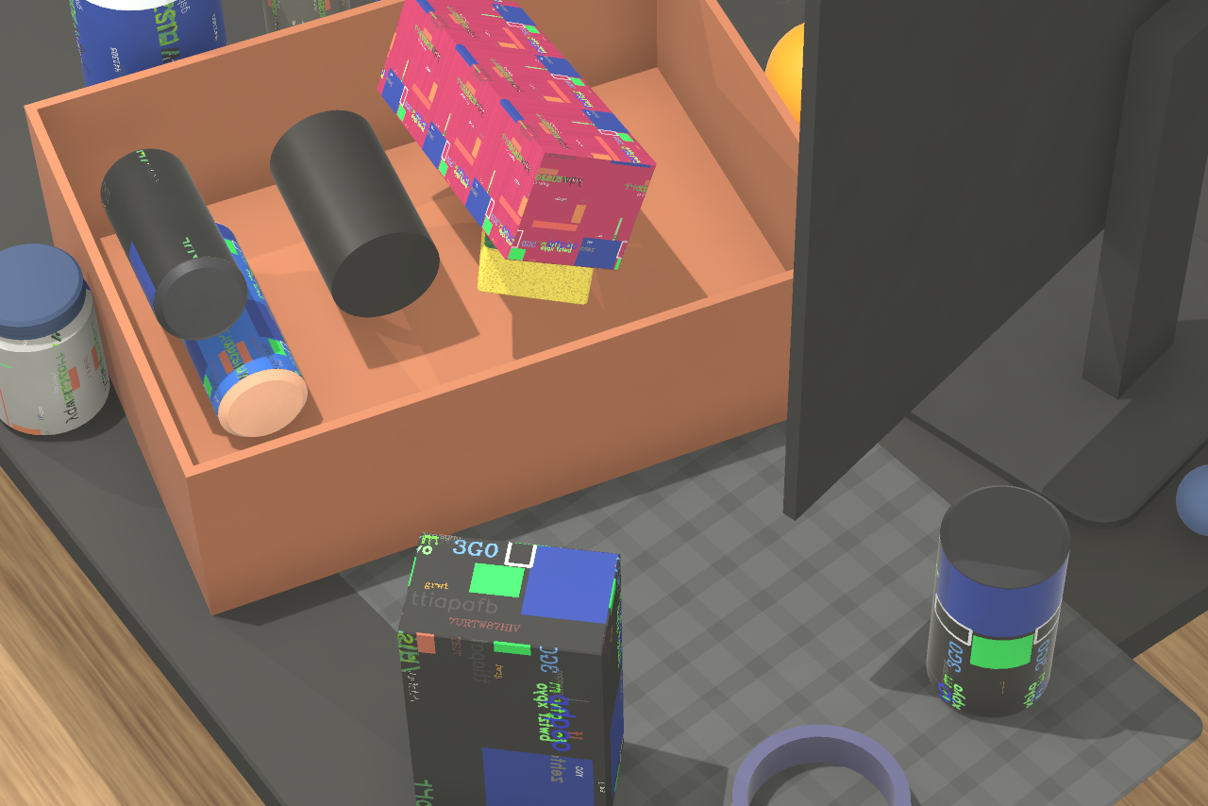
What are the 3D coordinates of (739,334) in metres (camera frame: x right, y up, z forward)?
(0.074, 0.038, 1.734)

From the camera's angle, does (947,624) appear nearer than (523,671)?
No

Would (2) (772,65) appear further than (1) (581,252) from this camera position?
Yes

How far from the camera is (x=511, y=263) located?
177.6cm

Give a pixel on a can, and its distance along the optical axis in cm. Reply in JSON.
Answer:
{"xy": [997, 600], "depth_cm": 159.0}

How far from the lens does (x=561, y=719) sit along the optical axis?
1550 mm

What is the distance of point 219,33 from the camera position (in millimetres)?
1871

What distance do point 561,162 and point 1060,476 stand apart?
1.110ft

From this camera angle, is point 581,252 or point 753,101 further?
point 753,101

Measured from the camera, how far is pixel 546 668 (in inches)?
59.81

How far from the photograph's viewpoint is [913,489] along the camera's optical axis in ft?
5.819

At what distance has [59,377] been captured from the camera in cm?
176.9

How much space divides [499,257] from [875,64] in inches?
16.62

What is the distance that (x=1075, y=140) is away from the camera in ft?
5.327

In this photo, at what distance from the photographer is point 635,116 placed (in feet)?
6.450

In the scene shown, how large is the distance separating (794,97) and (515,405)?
323 millimetres

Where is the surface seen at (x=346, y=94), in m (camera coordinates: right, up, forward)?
(-0.155, 0.186, 1.902)

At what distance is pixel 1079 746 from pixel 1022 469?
0.181m
